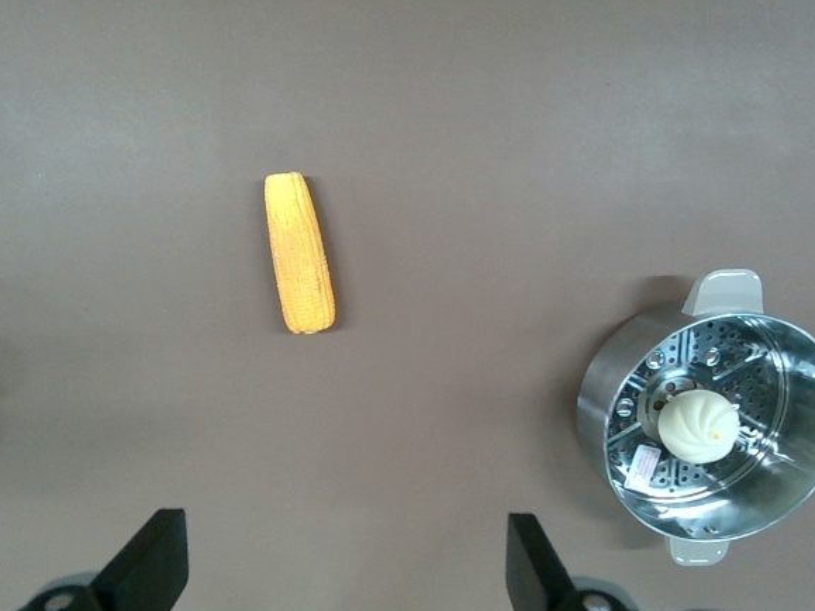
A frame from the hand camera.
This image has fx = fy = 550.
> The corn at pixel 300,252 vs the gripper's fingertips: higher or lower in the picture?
higher
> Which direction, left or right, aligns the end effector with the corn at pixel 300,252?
left
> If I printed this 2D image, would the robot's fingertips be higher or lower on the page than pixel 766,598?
higher
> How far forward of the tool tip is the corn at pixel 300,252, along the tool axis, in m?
about 0.36 m
